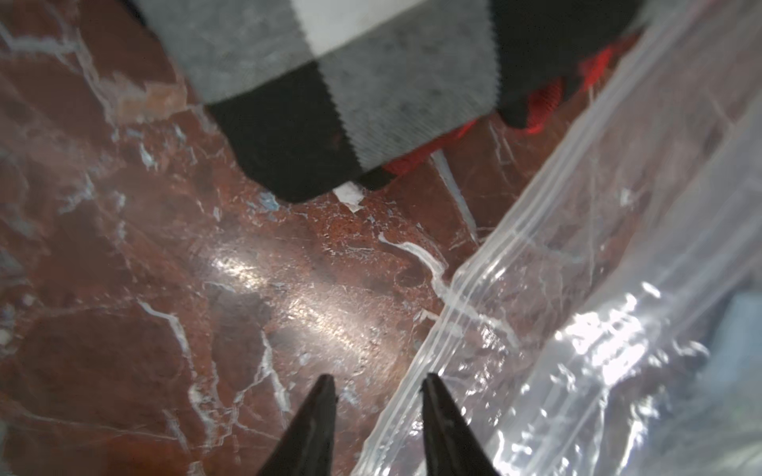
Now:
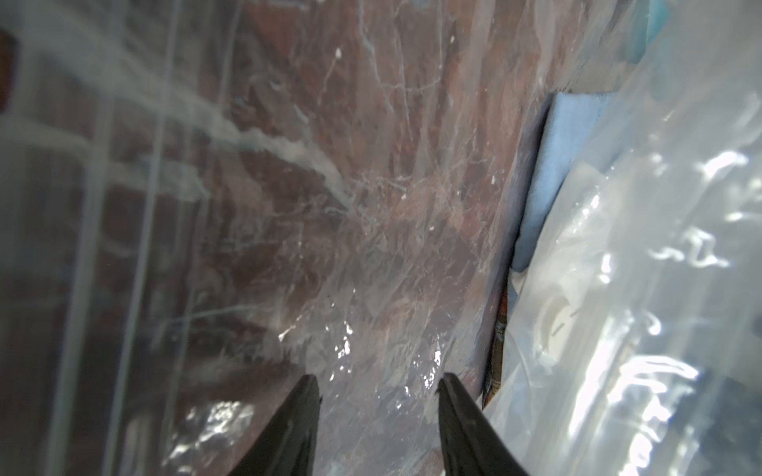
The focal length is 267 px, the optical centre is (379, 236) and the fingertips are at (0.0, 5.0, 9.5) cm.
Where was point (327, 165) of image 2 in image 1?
[509, 329]
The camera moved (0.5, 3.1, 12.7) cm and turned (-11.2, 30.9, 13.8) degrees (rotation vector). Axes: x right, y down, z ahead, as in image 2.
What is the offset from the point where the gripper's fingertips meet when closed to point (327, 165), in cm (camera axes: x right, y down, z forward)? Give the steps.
In image 1: (509, 329)
Lens distortion: small, but non-square pixels can throw off triangulation
Depth by eye ≈ 8.5 cm
Right of the camera ≈ -1.7 cm
Down from the camera ≈ -2.1 cm
From the fingertips = (right, down, depth) - fingertips = (-1.7, -2.1, 8.5) - (0.0, 5.0, 9.5) = (-1.7, -7.1, -1.0) cm
Between the fingers? no
